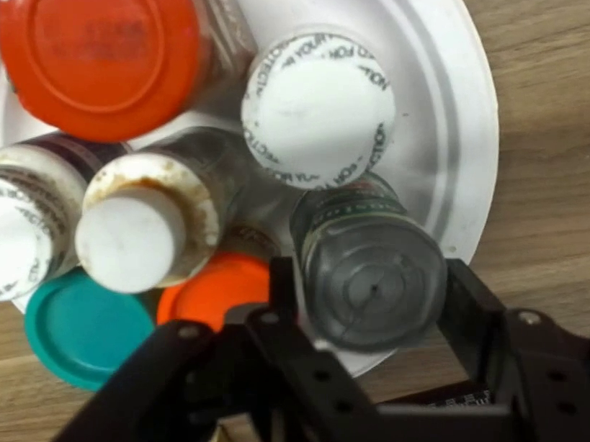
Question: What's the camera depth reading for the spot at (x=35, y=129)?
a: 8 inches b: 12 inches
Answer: a

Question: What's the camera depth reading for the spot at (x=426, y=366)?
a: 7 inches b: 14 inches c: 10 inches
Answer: c

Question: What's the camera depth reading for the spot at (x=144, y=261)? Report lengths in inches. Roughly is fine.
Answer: 5 inches

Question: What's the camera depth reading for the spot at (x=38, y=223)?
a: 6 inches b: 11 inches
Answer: a

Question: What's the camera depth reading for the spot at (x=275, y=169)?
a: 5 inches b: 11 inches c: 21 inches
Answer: a

